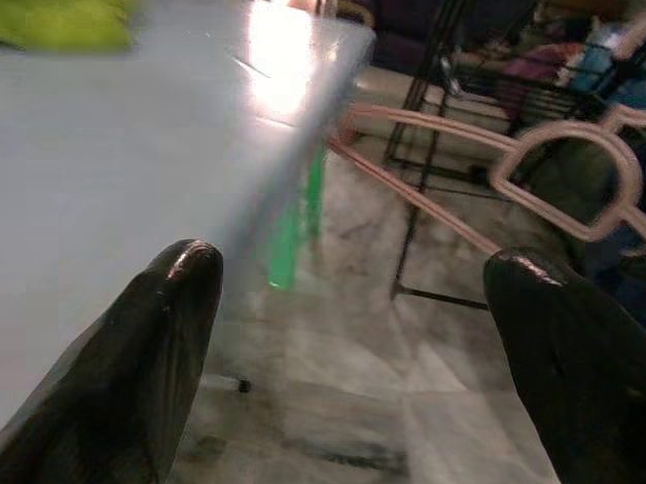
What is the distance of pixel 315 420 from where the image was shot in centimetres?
88.3

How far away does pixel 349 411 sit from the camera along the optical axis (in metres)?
0.912

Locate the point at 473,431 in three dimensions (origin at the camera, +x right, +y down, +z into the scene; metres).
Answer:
(0.341, 0.428, 0.935)

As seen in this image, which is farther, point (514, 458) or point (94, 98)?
point (514, 458)

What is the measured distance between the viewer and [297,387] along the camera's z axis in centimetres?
93.0

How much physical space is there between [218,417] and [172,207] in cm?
79.4

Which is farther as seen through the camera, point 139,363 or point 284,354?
point 284,354

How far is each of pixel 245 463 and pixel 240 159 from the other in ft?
2.507

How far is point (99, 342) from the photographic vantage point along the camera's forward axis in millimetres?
62

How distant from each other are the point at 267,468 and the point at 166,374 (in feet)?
2.792

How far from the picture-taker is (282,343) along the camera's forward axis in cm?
101.4

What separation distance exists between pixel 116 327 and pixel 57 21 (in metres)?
0.283

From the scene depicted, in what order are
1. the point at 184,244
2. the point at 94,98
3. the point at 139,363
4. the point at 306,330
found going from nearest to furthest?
1. the point at 139,363
2. the point at 184,244
3. the point at 94,98
4. the point at 306,330

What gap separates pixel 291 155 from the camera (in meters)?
0.243

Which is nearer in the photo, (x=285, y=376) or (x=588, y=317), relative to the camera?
(x=588, y=317)

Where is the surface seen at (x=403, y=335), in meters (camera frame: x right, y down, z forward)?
(0.217, 0.251, 1.117)

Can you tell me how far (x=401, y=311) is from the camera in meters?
1.185

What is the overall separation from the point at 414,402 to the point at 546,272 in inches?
38.13

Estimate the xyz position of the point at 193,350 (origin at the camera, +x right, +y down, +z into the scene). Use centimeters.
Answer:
(-2.6, 2.2, 8.4)

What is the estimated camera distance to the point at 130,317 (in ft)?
0.217

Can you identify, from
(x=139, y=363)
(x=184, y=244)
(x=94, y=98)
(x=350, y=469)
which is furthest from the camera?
(x=350, y=469)

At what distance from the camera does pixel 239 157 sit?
8.52 inches

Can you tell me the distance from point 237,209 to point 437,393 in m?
0.948
